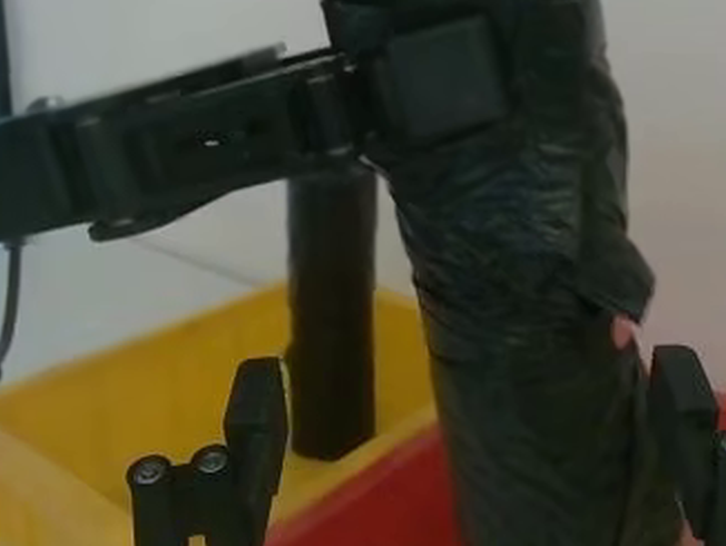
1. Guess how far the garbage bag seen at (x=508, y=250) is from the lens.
17.0cm
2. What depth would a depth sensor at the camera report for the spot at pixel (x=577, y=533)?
20.0cm
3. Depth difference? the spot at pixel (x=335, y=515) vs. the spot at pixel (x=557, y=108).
19.4cm
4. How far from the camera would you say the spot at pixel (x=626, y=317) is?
17.8cm
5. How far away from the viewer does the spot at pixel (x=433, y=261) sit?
18.0cm
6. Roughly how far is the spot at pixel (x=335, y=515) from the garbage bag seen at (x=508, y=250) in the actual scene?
21.0cm
